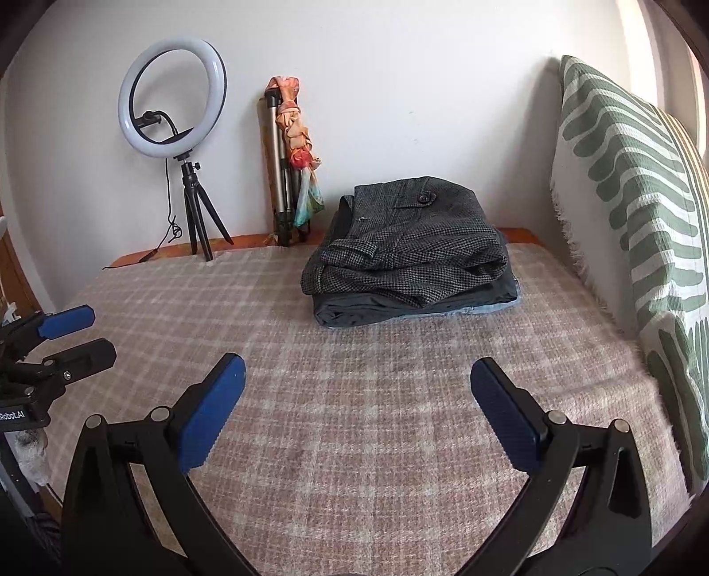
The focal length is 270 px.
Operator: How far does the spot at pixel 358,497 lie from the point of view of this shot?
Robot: about 0.152 metres
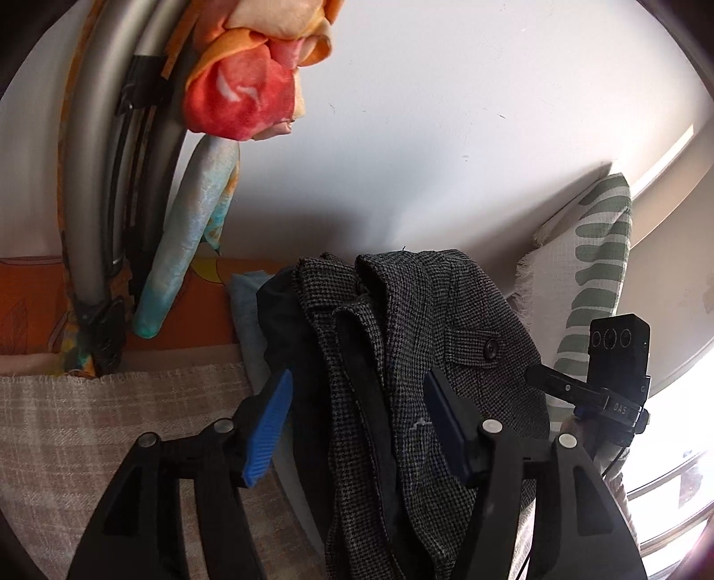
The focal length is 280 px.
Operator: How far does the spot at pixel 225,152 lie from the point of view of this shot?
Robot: about 0.073 metres
